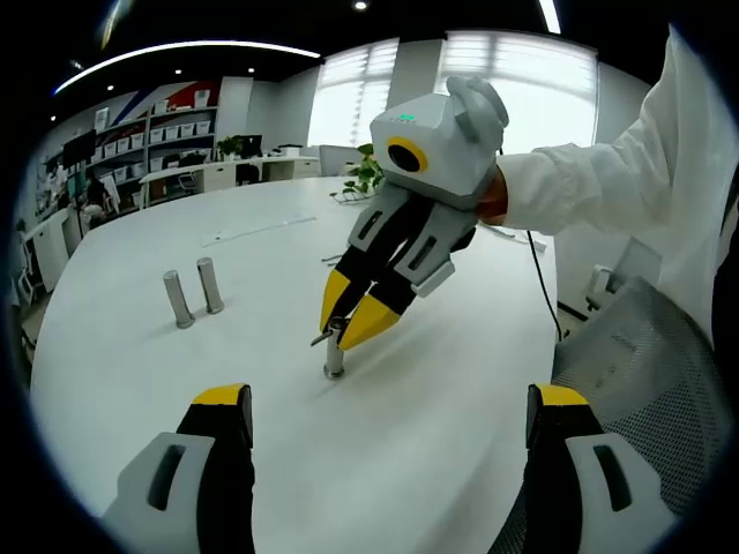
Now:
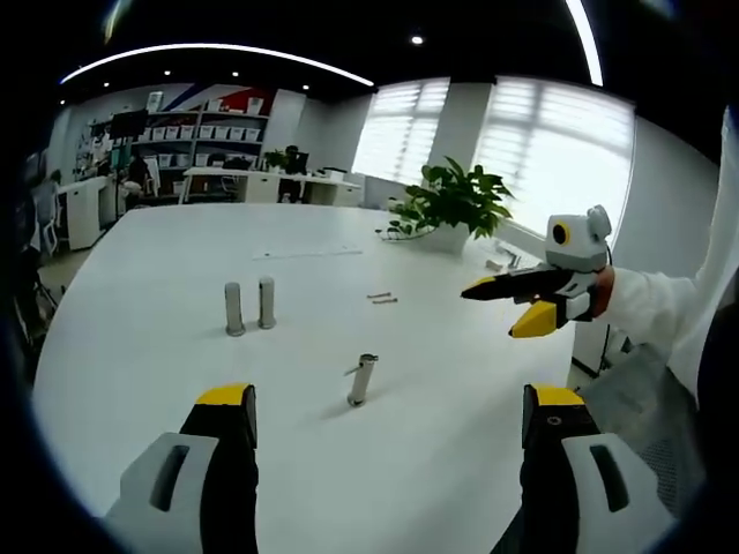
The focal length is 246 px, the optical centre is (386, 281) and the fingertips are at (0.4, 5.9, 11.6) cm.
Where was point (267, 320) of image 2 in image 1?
[214, 304]
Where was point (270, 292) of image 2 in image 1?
[211, 273]
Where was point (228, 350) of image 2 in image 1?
[181, 343]
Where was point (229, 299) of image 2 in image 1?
[170, 290]
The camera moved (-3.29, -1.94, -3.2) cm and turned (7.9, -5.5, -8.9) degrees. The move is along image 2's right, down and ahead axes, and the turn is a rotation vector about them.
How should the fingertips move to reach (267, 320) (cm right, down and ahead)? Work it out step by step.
Same point in image 1: (214, 304)
Lens distortion: too large to triangulate
Estimated depth ≈ 28.6 cm
Right of the camera ≈ -15.3 cm
Down from the camera ≈ 4.9 cm
Offset = (right, down, depth) - fingertips = (-15.3, 4.9, 28.6) - (0.4, 5.9, 11.6) = (-15.7, -1.0, 17.0) cm
Is that point where the fingertips would close? no
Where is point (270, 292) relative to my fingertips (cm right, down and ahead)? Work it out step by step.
Same point in image 1: (211, 273)
Lens distortion: too large to triangulate
Estimated depth ≈ 27.4 cm
Right of the camera ≈ -14.0 cm
Down from the camera ≈ 1.3 cm
Offset = (right, down, depth) - fingertips = (-14.0, 1.3, 27.4) - (0.4, 5.9, 11.6) = (-14.4, -4.6, 15.8) cm
Is that point where the fingertips would close? no
